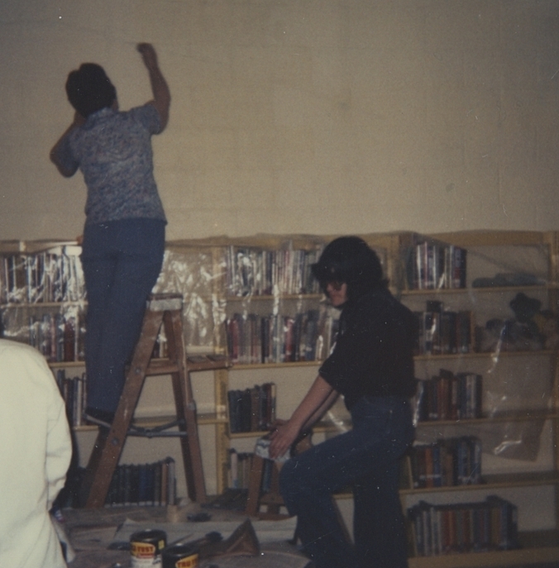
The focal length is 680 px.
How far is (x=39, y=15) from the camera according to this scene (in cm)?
340

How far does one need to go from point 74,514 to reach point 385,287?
140 cm

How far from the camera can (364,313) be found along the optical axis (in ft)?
8.16

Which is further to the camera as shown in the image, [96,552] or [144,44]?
[144,44]

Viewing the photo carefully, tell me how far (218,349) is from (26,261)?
3.24ft

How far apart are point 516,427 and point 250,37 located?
8.10ft

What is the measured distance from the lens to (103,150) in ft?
8.96

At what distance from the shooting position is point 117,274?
2.68 meters

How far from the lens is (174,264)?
3.27 metres

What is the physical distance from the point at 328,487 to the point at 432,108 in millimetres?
2287

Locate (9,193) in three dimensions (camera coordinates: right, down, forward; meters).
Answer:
(-1.37, -0.46, 3.45)

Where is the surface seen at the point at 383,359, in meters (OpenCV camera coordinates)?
(0.37, 0.27, 2.44)

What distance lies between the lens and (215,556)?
178cm

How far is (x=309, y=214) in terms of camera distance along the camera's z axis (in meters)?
3.68

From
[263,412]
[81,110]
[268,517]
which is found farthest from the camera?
[263,412]

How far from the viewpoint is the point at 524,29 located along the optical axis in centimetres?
379

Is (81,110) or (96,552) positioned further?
(81,110)

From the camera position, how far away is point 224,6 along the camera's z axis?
3.50 meters

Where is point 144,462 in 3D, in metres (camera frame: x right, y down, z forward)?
(-0.70, 0.93, 3.51)

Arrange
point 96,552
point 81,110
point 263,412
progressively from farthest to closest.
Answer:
point 263,412 → point 81,110 → point 96,552

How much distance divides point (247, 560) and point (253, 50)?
266 centimetres

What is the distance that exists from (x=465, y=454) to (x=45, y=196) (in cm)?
254

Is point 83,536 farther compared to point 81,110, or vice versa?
point 81,110
